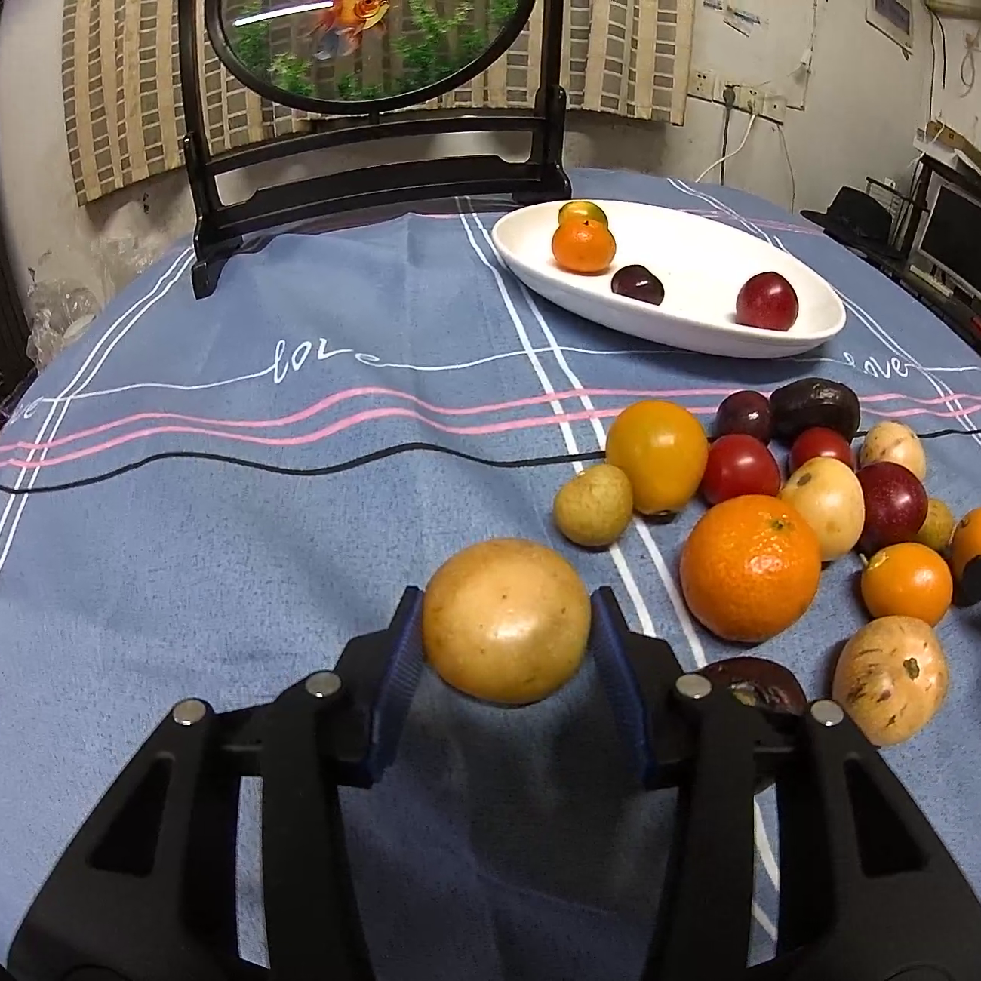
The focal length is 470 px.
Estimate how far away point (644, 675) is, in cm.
8.1
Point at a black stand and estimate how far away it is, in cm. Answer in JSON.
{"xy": [537, 178], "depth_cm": 39.4}
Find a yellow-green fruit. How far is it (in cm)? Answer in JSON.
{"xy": [591, 508], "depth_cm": 14.3}
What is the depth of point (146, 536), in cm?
14.1
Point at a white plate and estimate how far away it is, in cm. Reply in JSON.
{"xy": [701, 260], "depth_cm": 33.5}
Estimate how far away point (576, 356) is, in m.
0.227
